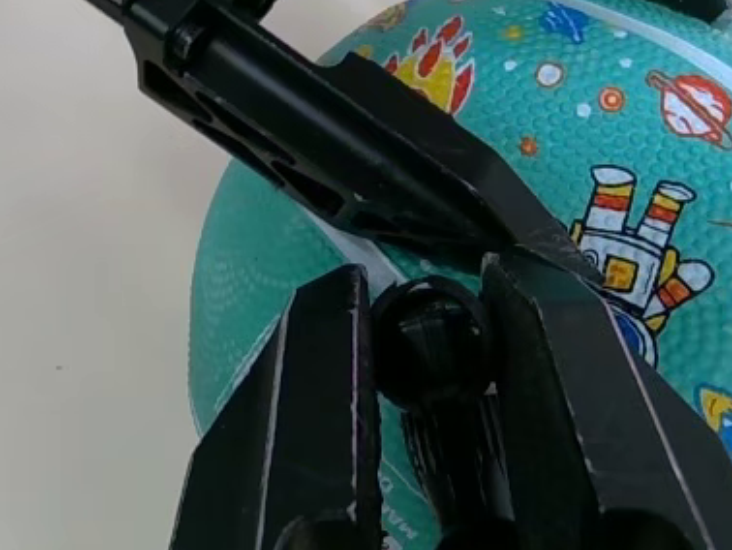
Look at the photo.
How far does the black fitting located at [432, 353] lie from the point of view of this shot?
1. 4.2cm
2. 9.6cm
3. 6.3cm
2. 9.6cm
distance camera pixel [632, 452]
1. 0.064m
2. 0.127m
1. 0.064m
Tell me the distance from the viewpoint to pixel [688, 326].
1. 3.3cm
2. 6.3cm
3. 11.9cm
3. 11.9cm
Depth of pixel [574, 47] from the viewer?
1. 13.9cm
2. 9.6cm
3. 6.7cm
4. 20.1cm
1. 13.9cm
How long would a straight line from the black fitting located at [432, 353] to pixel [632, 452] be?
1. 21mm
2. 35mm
2. 35mm
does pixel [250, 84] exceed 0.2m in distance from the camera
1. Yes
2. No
2. No
